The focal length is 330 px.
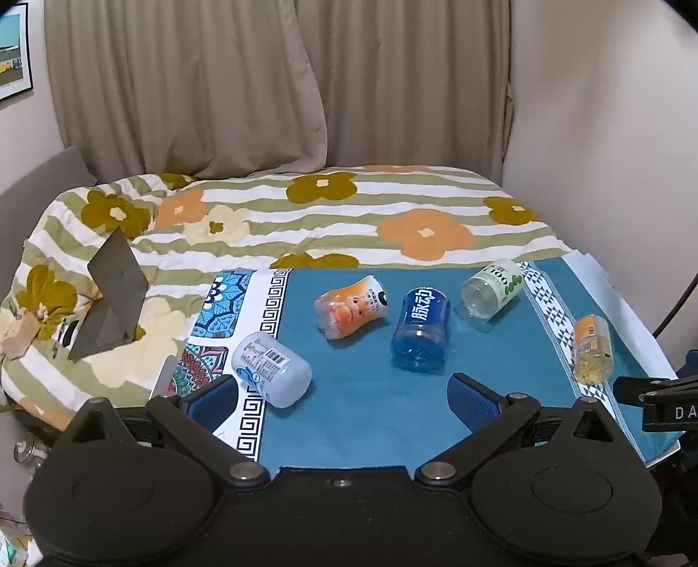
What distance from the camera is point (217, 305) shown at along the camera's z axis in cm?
47.6

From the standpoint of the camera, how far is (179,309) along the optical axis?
2.446 ft

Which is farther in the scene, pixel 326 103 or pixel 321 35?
pixel 326 103

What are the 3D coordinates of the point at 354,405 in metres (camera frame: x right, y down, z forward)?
(0.013, 0.114, 0.350)

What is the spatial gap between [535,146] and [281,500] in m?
1.48

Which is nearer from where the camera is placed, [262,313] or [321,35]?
[262,313]

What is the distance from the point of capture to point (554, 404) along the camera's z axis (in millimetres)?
325

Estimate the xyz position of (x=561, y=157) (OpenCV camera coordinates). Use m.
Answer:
(0.825, -0.551, 0.927)

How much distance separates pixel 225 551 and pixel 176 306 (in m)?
0.82

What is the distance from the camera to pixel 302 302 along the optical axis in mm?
478

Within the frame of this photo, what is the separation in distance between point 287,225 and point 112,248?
21.52 inches

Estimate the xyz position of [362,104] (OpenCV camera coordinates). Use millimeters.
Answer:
(89, -895, 1262)

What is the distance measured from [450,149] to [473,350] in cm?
136.0

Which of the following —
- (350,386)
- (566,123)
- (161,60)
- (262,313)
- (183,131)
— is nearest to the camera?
(350,386)

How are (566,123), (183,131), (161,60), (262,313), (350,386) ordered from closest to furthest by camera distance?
(350,386) → (262,313) → (566,123) → (161,60) → (183,131)

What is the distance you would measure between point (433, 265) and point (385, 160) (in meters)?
0.85

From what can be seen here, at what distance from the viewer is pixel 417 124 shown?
133.5 cm

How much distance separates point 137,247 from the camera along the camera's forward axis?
3.161 ft

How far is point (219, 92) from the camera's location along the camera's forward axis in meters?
1.12

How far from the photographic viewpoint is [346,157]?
1.43m

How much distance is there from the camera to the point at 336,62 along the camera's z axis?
43.78 inches

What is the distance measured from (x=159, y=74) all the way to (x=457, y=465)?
1.67 metres

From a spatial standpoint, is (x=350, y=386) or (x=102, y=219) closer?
(x=350, y=386)
